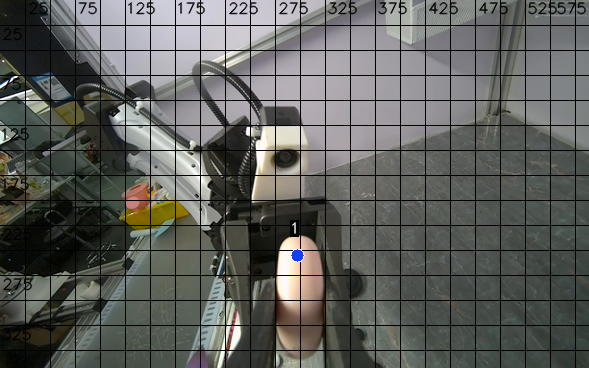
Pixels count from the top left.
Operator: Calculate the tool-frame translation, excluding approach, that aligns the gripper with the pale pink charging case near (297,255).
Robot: Right 0.1 cm, up 1.7 cm.
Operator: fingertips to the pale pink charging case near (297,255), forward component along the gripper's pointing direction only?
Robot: 0.6 cm.
